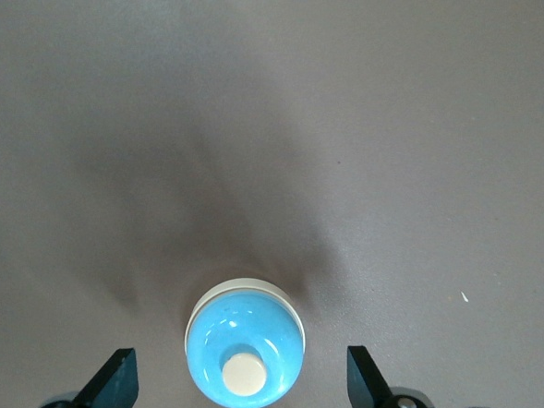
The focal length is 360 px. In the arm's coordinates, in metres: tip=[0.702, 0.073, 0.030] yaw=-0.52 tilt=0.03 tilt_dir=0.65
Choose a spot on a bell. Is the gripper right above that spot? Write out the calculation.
Bell: pixel (245, 343)
Spot straight below the gripper: (241, 353)
Gap right in the image ~ 0.002 m
Gap up in the image ~ 0.006 m
Image right, in the arm's axes = (cos(yaw), sin(yaw)) = (cos(-0.52), sin(-0.52)) = (0.868, -0.497)
Image up, in the arm's axes = (-sin(yaw), cos(yaw)) = (0.497, 0.868)
Move = gap right * image right + gap up * image up = 0.002 * (0.868, -0.497) + 0.006 * (0.497, 0.868) = (0.005, 0.004) m
Goal = tip + move = (0.702, 0.073) + (0.005, 0.004) = (0.707, 0.077) m
Length of the move = sqrt(0.005**2 + 0.004**2) = 0.006 m
Lined up (within 0.02 m)? 0.006 < 0.02, so yes
